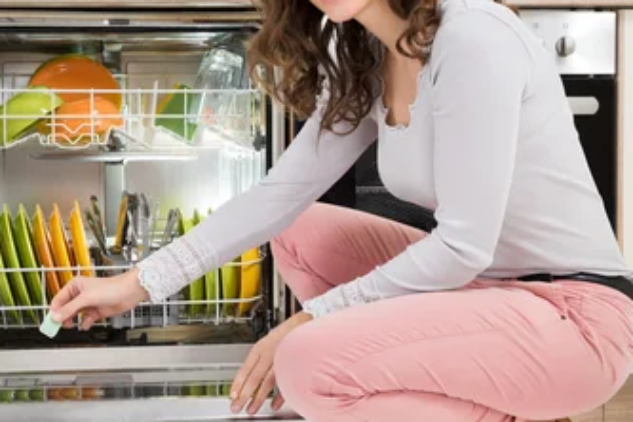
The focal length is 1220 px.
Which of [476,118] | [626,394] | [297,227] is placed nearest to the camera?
[476,118]

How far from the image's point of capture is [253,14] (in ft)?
7.77

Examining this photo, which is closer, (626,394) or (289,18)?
(289,18)

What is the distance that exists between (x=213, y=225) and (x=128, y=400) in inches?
12.4

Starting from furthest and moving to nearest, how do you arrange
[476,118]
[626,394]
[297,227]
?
[626,394] > [297,227] > [476,118]

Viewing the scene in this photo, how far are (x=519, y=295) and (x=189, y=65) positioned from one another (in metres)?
1.21

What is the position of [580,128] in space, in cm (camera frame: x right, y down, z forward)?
(54, -17, 251)

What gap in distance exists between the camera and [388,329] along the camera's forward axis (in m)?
1.75

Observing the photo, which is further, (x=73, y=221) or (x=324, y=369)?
(x=73, y=221)

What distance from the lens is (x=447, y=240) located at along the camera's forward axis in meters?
1.74

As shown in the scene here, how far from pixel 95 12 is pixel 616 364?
1167 mm

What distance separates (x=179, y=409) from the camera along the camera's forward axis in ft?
6.28

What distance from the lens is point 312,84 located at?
2.00 metres

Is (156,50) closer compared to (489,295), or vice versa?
(489,295)

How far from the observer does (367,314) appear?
5.78 ft

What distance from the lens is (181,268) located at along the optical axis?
6.40ft

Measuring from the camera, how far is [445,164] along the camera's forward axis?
5.69 feet

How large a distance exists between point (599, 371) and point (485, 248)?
0.27 m

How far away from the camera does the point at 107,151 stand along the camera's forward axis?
8.39ft

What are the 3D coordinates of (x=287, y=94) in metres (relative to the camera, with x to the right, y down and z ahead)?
(-0.05, -0.19, 2.02)

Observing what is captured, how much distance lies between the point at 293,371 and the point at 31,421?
429 millimetres

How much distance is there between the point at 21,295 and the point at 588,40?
4.10 ft

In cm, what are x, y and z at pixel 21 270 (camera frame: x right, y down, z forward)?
(-56, 11, 229)
